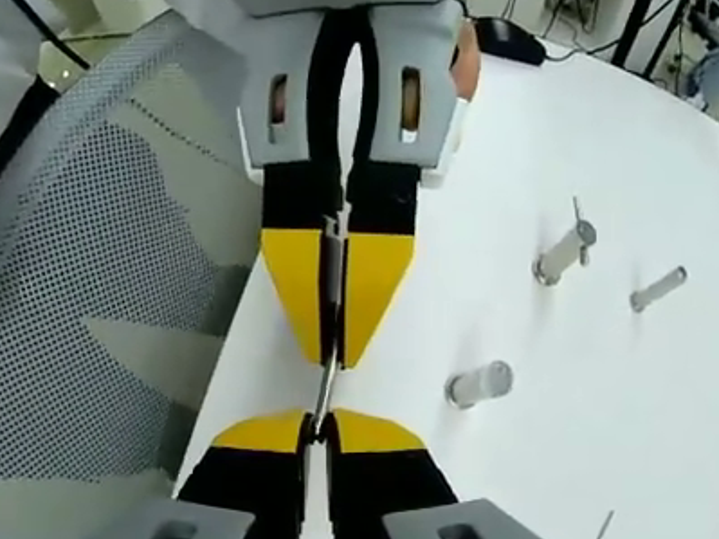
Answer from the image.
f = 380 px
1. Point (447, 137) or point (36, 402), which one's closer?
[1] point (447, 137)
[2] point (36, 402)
1
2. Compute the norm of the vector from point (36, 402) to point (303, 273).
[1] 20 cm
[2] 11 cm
1
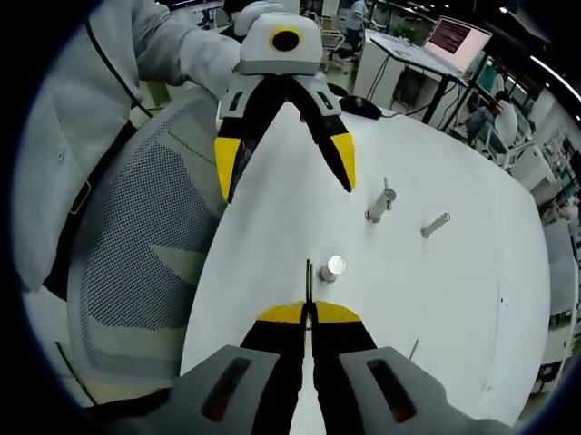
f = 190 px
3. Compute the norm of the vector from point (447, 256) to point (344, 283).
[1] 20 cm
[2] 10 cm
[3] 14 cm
1
